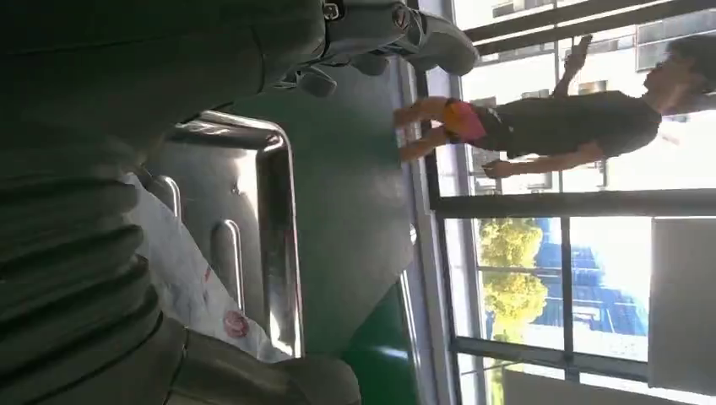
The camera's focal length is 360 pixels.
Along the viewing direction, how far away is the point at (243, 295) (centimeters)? 22.5 cm.
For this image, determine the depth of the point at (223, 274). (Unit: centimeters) 21.2 cm.
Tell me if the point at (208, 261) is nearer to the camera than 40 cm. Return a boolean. True
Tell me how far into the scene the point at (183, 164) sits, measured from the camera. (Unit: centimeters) 19.2 cm.
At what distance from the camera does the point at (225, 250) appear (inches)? 8.4 in.
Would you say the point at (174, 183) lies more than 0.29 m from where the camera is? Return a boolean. False
